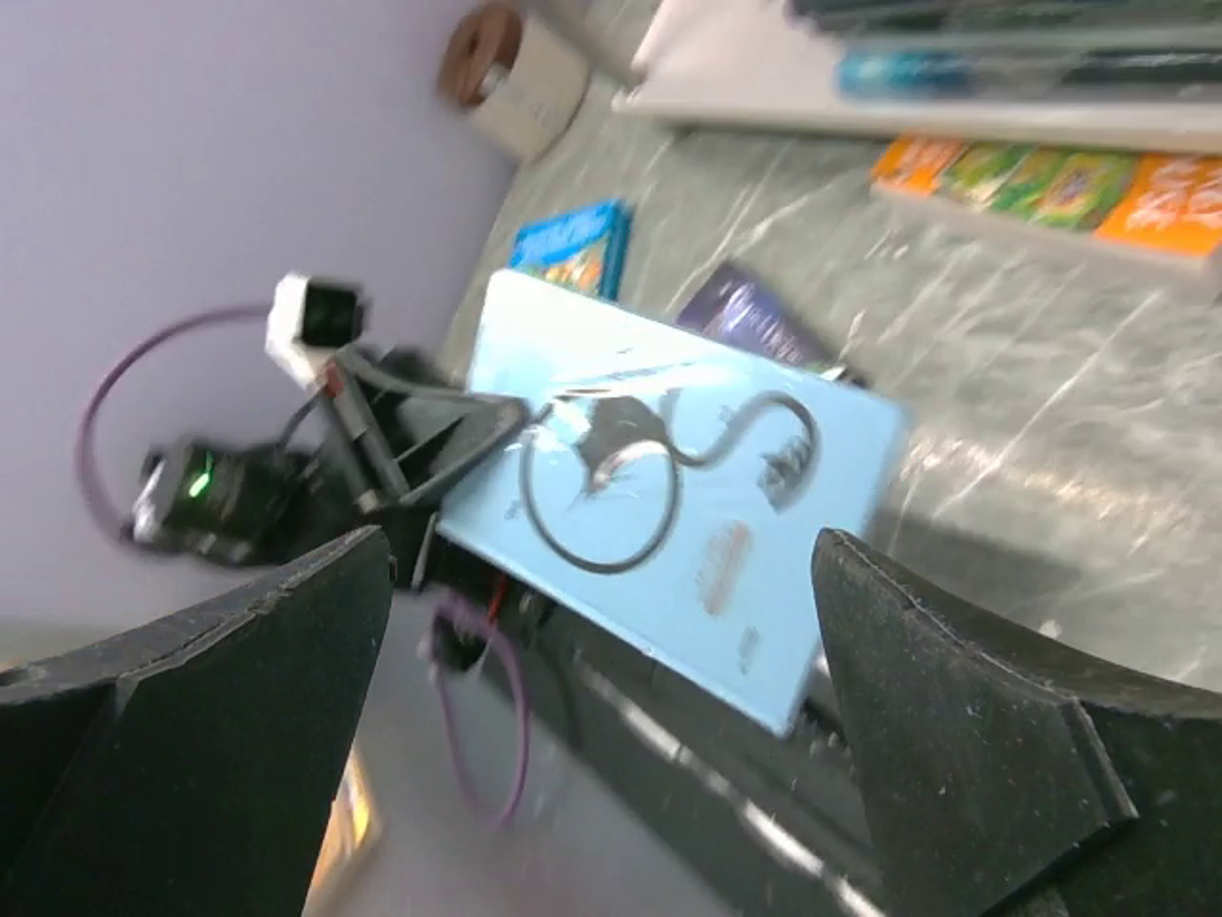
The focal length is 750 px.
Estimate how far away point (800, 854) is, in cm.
40.4
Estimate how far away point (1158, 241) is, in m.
0.34
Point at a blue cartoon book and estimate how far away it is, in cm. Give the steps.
Location: (676, 476)
Opposite edges: (599, 623), (705, 338)
Apparent span = sqrt((705 - 599)^2 + (623 - 338)^2) = 304 px
Physical span ≈ 14.5 cm
Distance from the camera = focal length * physical span / apparent span = 750 * 14.5 / 304 = 35.8 cm
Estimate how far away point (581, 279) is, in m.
0.66
